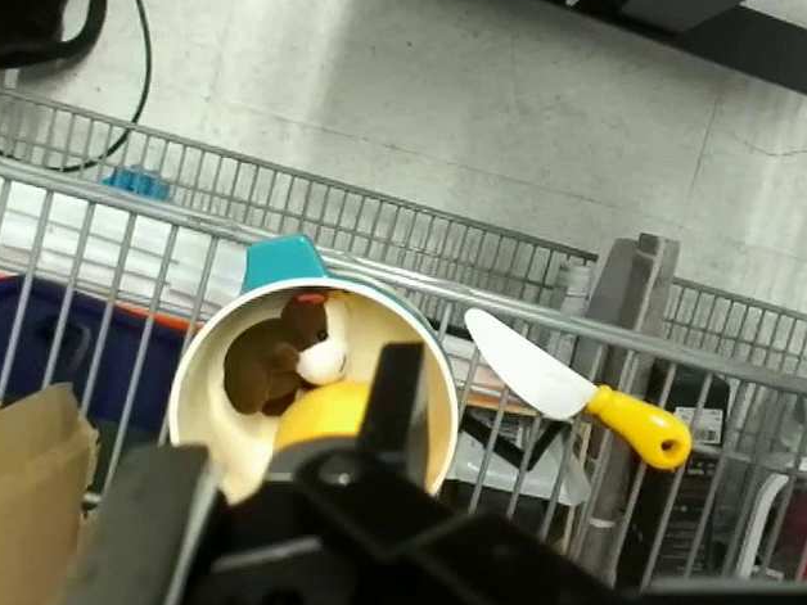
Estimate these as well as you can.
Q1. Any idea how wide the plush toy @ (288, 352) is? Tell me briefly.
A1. roughly 3.6 centimeters

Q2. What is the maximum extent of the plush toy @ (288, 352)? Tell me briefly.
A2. It measures roughly 6.1 centimeters.

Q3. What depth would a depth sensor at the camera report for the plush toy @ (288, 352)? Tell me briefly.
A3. 41.5 centimeters or so.

